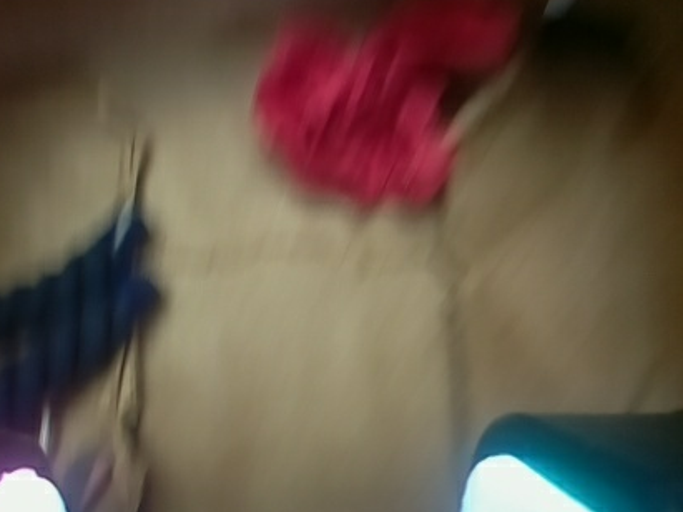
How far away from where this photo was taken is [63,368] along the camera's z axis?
14.0cm

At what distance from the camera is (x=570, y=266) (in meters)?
0.193

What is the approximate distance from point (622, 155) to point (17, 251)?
0.656 ft

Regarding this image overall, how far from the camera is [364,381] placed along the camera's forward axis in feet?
0.584

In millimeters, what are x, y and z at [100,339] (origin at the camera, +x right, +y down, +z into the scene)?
(-67, 24, 145)

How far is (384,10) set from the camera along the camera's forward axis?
7.22 inches

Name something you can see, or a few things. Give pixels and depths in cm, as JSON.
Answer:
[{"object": "red paper", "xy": [379, 108], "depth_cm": 16.3}]

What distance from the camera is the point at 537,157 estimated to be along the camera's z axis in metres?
0.194

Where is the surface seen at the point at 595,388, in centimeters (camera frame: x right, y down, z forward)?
(8.3, 4.3, 18.9)

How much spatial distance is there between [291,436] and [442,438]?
1.90 inches

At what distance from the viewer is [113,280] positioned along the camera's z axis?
0.505 feet

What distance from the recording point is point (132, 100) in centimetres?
17.6

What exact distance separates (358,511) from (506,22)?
5.91 inches

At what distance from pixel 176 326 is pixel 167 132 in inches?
2.55

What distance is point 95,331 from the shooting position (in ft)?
0.477
